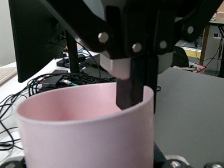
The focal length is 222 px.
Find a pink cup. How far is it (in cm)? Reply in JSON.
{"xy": [88, 148], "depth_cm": 8.0}
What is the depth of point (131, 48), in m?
0.127
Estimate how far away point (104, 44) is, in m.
0.124
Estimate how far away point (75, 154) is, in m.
0.080
